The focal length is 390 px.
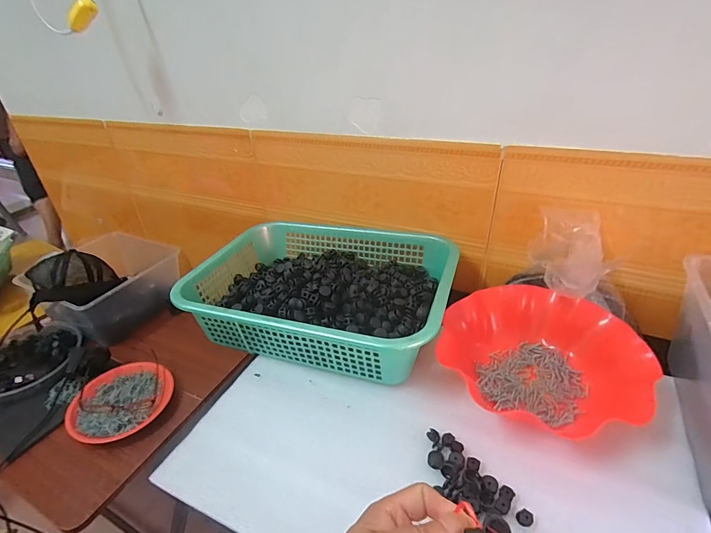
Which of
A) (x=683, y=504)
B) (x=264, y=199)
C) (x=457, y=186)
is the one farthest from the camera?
(x=264, y=199)

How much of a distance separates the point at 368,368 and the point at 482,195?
0.318 metres

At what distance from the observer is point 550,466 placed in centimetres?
41.3

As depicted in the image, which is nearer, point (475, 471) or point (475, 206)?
point (475, 471)

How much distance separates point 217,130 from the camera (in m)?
0.784

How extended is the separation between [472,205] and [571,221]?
144 millimetres

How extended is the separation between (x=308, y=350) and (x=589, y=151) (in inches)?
17.42

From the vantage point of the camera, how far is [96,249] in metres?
1.105

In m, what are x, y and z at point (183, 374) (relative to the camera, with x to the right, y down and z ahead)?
(-0.387, 0.241, 0.840)

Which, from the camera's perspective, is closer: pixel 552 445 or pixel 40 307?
pixel 552 445

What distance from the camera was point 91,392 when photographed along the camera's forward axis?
75.4cm

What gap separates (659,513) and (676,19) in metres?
0.531

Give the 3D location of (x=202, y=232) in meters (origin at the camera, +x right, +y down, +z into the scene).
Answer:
(-0.430, -0.094, 1.072)

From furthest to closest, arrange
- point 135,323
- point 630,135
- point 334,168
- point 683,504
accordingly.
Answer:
point 135,323 → point 334,168 → point 630,135 → point 683,504

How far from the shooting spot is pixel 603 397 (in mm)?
476

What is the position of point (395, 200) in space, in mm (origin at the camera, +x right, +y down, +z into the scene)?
(66, -112, 675)

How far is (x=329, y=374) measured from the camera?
52.5 cm

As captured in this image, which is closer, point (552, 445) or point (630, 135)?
point (552, 445)

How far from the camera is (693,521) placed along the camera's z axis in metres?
0.369

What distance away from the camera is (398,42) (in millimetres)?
657

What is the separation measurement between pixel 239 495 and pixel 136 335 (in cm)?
68.8

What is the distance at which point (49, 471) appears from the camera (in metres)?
0.643

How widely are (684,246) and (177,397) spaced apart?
33.82 inches
